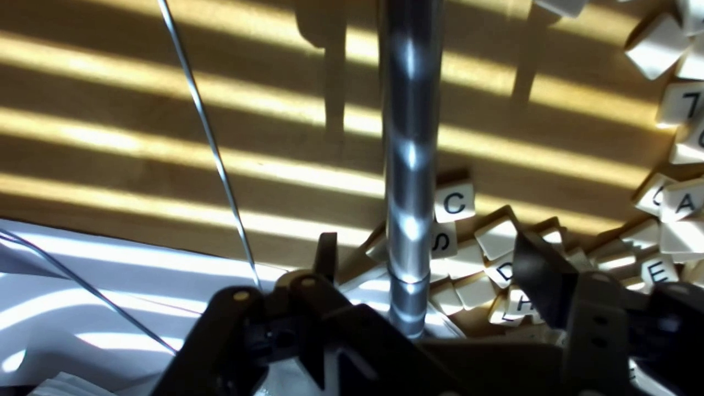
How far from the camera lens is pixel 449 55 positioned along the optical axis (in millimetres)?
158

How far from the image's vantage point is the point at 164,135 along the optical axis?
0.17m

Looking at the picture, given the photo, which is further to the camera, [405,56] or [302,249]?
[302,249]

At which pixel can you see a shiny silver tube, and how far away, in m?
[410,164], 0.138 m

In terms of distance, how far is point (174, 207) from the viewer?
18.1 centimetres

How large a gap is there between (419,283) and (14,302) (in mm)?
188

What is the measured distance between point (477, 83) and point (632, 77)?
0.212ft

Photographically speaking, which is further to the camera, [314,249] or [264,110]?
[314,249]

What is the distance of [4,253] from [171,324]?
3.18 inches

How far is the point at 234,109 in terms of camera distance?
0.16 m

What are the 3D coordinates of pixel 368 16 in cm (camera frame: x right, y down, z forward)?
(0.5, -6.8, 14.9)

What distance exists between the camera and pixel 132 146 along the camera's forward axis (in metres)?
0.17

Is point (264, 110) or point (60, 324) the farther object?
point (60, 324)

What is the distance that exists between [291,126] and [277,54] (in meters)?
0.03

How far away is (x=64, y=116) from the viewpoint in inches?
6.25

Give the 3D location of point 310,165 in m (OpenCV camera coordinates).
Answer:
(-0.019, -0.016, 0.176)

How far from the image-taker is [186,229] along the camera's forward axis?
0.613ft

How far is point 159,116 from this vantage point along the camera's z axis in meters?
0.16
